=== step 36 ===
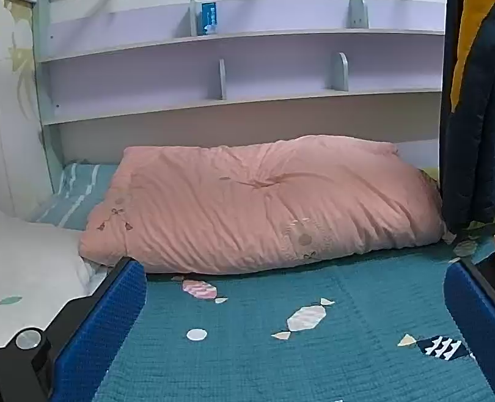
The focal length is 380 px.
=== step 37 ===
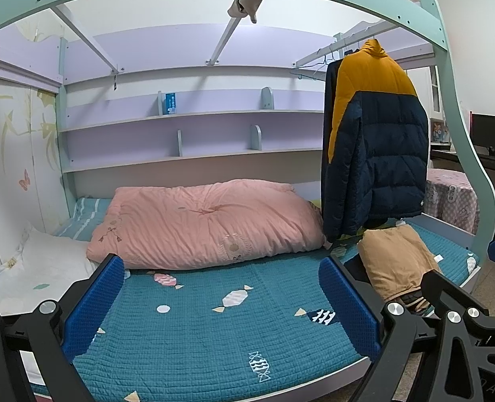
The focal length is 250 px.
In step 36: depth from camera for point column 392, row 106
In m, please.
1.40
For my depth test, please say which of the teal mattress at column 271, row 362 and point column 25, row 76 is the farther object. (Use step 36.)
point column 25, row 76
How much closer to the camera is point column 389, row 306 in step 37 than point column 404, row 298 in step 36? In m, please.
0.69
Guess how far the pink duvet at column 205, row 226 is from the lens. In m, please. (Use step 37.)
0.91
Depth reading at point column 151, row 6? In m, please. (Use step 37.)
1.05
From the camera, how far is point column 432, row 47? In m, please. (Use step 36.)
1.31
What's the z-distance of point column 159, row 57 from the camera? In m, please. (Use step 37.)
1.16
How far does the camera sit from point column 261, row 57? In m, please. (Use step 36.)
1.31
